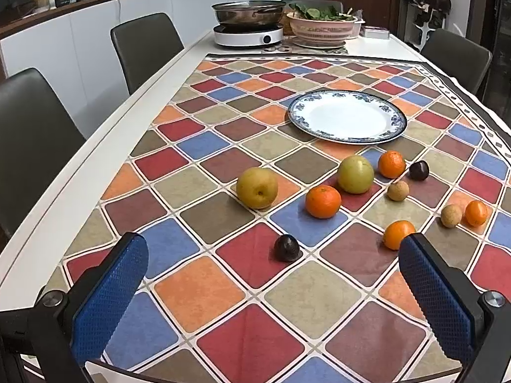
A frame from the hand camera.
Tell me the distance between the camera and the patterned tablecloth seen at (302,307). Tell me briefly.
Roughly 245 mm.
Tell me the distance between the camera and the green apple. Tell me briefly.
Roughly 357 mm.
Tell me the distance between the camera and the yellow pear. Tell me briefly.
Roughly 334 mm.
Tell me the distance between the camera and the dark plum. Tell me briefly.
Roughly 283 mm.
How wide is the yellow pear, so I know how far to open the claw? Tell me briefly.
Approximately 48 mm.
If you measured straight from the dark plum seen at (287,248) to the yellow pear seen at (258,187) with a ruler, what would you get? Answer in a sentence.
That's roughly 80 mm.
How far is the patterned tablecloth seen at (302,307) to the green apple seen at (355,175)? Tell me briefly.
About 173 mm apart.
